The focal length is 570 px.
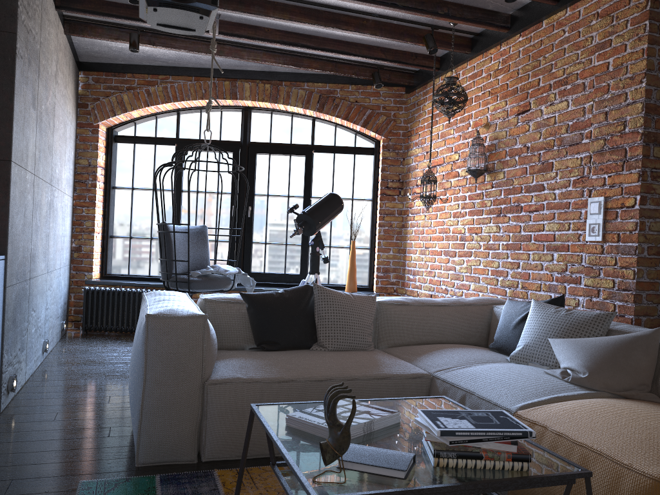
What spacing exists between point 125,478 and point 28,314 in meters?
1.85

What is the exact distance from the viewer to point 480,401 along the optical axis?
7.97ft

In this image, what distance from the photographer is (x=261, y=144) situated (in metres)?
6.12

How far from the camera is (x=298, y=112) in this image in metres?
6.03

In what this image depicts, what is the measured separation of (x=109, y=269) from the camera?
612 cm

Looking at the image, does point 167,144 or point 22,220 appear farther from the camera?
point 167,144

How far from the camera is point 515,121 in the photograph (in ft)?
13.5

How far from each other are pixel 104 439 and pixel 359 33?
10.8ft

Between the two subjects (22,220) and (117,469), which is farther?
(22,220)

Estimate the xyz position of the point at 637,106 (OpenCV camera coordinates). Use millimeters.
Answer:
(1675, -790, 3111)

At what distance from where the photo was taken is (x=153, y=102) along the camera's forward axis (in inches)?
228

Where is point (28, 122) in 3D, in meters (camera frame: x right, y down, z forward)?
(-1.79, -0.77, 3.39)

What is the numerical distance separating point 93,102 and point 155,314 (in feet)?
13.7

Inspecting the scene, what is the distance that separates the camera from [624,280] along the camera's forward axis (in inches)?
124

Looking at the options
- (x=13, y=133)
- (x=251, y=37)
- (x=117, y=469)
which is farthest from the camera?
(x=251, y=37)

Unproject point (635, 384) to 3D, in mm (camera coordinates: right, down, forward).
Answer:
(1284, 561, 2405)

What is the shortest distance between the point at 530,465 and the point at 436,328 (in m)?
2.06

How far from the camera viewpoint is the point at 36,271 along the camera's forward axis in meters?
3.88

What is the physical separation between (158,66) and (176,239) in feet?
7.63

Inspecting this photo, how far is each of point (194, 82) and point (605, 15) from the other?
12.7 ft

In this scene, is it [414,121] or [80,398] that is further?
[414,121]

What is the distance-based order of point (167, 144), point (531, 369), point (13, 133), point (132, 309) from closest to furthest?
point (531, 369), point (13, 133), point (132, 309), point (167, 144)

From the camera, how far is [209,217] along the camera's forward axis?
43007 mm
